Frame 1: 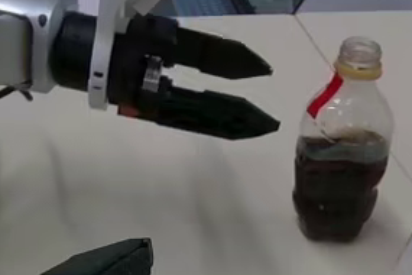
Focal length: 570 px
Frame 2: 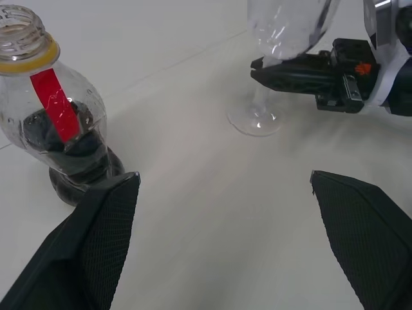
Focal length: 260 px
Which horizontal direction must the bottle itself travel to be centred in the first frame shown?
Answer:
left
